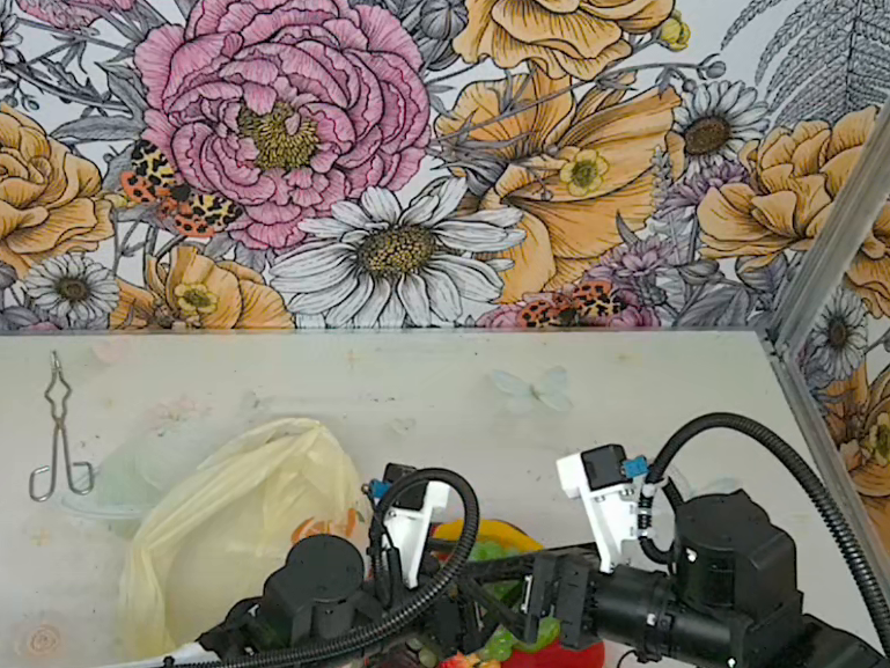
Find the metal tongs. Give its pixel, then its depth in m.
(57, 393), 1.179 m
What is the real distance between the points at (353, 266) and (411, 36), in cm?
32.1
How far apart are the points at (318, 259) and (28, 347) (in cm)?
43.5
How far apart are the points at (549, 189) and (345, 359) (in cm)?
35.0
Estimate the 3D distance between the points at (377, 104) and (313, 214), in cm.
17.3
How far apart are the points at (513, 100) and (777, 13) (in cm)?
28.4
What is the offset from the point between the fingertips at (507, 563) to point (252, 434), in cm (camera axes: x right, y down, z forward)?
-24.5, -10.4, 28.6
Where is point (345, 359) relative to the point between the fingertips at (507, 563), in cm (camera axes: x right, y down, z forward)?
-13.3, -20.5, 47.5
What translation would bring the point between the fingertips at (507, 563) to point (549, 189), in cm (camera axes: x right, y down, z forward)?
12.0, -41.0, 34.8
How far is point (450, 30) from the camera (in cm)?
95.4
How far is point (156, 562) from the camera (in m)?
0.91
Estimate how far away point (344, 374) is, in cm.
122.6
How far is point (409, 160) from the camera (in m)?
1.06
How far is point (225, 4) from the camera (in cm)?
92.4
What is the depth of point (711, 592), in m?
0.56
